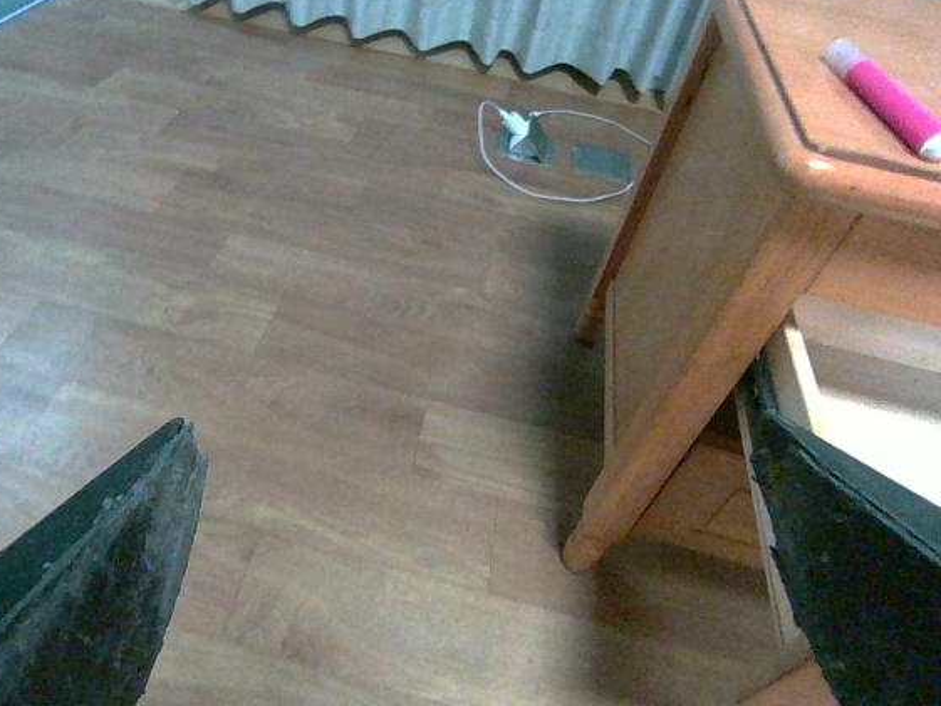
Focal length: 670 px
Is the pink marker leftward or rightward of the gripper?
From what I can see, right.

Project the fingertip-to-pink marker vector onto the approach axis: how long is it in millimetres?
Roughly 295 millimeters ahead of the tips.

